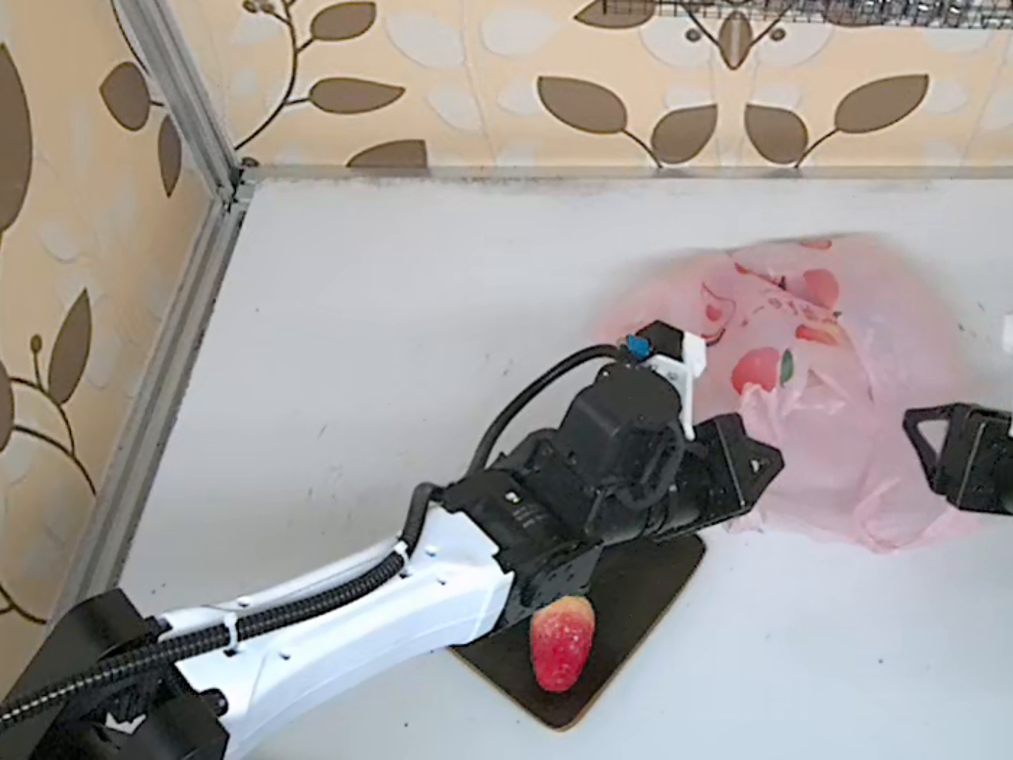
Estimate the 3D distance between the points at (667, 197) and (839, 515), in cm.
45.7
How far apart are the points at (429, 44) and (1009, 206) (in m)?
0.66
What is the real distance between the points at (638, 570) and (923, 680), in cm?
25.1
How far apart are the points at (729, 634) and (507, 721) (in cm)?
19.3
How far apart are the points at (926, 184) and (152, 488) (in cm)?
86.8
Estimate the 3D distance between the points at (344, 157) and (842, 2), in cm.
64.7
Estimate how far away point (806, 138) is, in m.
1.24
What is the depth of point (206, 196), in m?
1.26
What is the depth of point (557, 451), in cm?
64.0
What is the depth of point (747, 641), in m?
0.90
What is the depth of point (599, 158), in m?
1.25
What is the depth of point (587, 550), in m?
0.62
